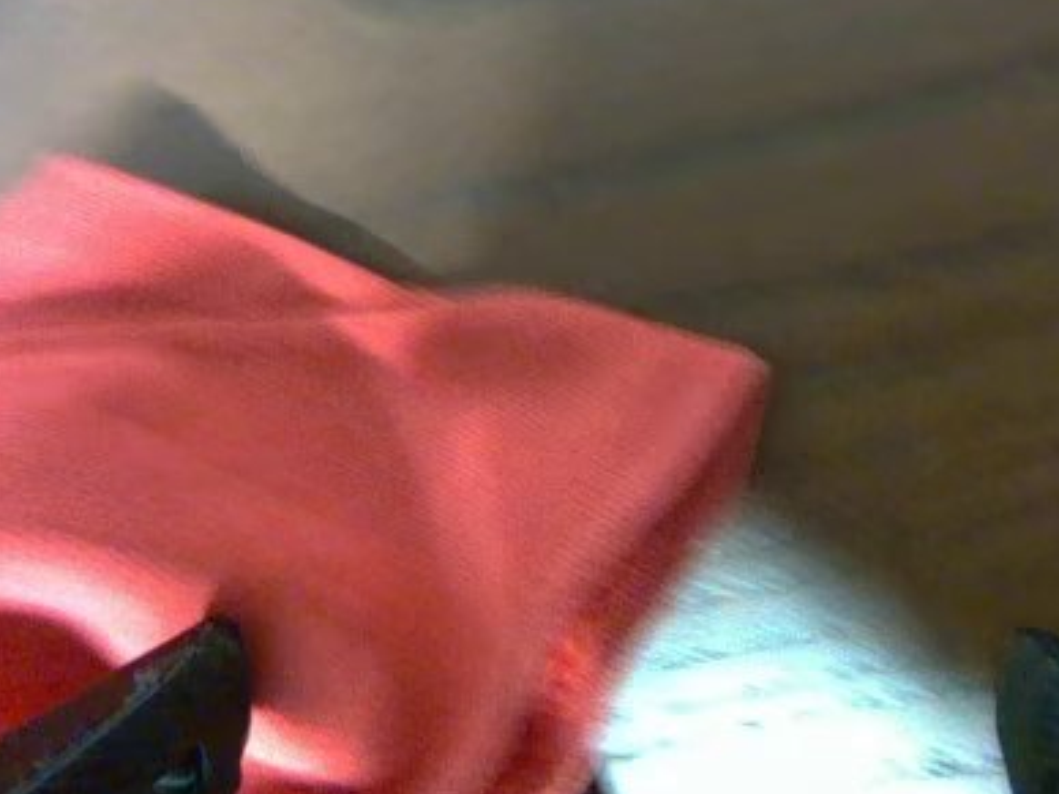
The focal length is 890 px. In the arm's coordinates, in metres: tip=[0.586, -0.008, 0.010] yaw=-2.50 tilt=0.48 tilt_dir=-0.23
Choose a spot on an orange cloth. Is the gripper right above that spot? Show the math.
Orange cloth: pixel (162, 427)
Where the gripper would land: (668, 641)
Error right in the image ≈ -0.057 m
Error up in the image ≈ 0.027 m
Image right, in the arm's axes = (cos(yaw), sin(yaw)) = (cos(-2.50), sin(-2.50)) = (-0.801, -0.598)
Image up, in the arm's axes = (-sin(yaw), cos(yaw)) = (0.598, -0.801)
Move = error right · image right + error up · image up = -0.057 · (-0.801, -0.598) + 0.027 · (0.598, -0.801) = (0.062, 0.012) m
Goal = tip + move = (0.586, -0.008) + (0.062, 0.012) = (0.648, 0.004) m
Length of the move = √(0.062² + 0.012²) = 0.063 m
Lined up (within 0.02 m)? 0.063 ≥ 0.02, so no
